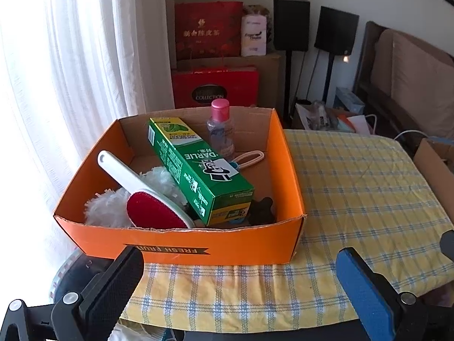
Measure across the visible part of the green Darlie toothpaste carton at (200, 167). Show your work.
Physical span ≈ 6.6 cm
Opposite edges: (177, 183), (219, 154)
Span in the image = √((219 − 177)² + (183 − 154)²) = 51 px
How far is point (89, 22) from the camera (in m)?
0.271
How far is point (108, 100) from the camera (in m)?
0.390
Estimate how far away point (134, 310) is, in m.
0.223
